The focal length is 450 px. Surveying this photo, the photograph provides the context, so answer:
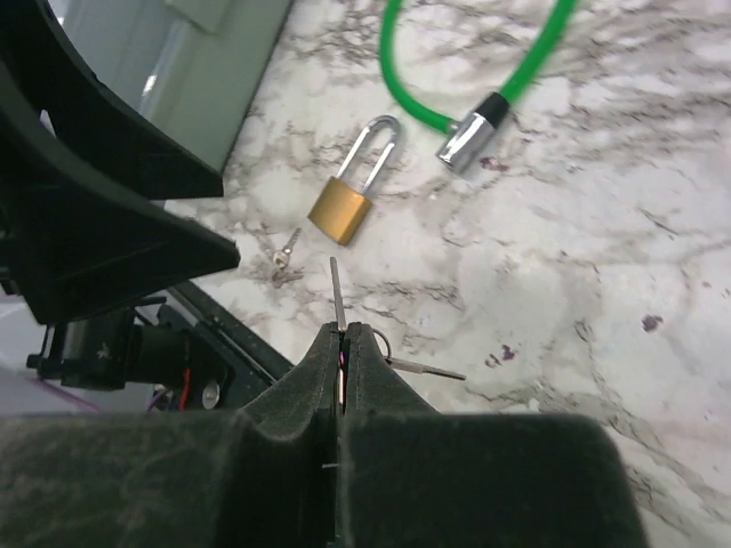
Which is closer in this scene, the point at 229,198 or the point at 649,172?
the point at 649,172

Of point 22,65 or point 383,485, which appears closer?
point 383,485

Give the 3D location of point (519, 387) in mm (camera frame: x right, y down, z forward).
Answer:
(89, 66, 265)

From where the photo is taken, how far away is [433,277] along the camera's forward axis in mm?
324

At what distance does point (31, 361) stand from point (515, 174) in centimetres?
42.3

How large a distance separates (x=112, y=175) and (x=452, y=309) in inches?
8.73

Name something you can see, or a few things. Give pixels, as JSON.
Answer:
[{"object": "key", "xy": [336, 291]}]

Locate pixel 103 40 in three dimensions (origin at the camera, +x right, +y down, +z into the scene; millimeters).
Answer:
(-271, -241, 450)

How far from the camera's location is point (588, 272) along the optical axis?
25.5cm

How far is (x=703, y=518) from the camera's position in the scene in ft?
0.648

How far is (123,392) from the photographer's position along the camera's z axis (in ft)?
1.899

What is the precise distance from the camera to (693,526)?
199 millimetres

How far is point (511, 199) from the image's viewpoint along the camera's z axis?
11.76 inches

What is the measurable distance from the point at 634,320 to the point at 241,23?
20.37 inches

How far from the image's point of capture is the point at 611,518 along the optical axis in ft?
0.093

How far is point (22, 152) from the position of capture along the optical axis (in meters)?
0.143

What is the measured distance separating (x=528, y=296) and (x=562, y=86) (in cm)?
14.3

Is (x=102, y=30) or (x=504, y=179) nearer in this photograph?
(x=504, y=179)
